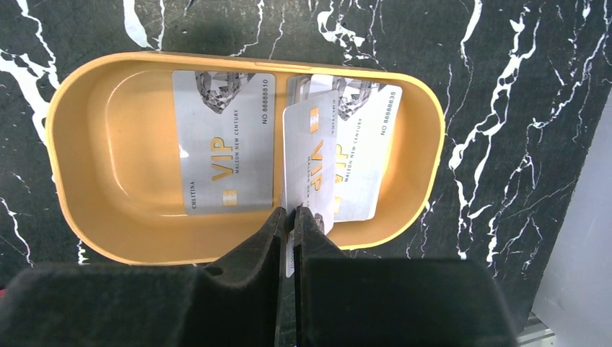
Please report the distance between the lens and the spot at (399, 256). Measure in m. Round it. Roughly 0.26 m
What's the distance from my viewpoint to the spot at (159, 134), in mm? Roughly 169 mm
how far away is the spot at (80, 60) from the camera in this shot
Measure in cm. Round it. Roughly 15 cm
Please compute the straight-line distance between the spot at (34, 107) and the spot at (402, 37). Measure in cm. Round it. Roughly 20 cm
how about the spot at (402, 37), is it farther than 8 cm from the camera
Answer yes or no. Yes
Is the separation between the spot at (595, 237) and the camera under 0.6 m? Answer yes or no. Yes
